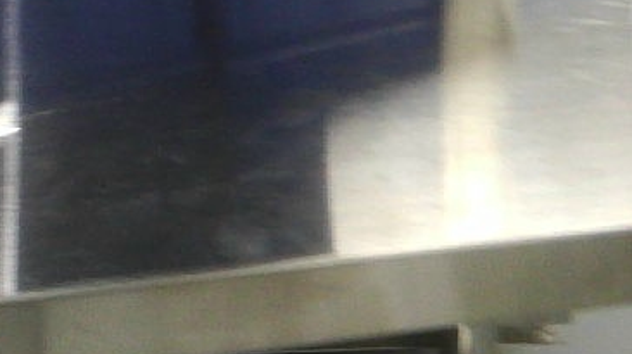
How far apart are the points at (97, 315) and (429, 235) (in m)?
0.125
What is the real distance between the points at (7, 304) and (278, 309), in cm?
9.5
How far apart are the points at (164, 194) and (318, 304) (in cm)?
8.6
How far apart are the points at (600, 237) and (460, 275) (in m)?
0.057
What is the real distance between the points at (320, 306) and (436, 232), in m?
0.053
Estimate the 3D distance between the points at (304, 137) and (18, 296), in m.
0.146
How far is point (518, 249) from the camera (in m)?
0.323
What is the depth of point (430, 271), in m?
0.320
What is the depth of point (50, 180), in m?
0.372
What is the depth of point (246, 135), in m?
0.402
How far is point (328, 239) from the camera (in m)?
0.326
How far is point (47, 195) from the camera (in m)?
0.359
